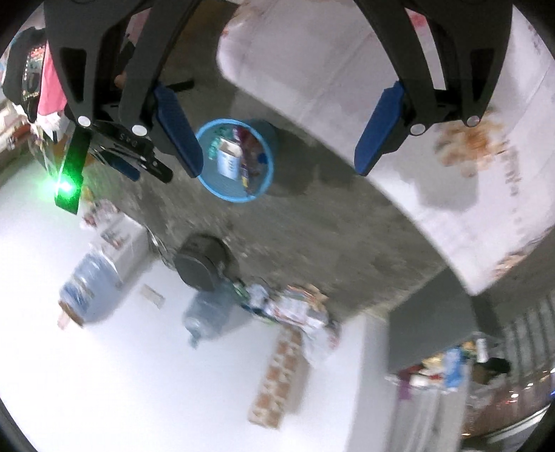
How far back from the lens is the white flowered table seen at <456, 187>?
208 mm

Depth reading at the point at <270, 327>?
1494 mm

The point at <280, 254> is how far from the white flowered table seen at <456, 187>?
921 mm

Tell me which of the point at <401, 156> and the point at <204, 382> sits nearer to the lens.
the point at <401, 156>

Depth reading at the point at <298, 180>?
813 mm

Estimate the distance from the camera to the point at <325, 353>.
1190 mm

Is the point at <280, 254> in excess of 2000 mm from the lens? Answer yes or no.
no

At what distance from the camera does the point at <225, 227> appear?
1072 mm

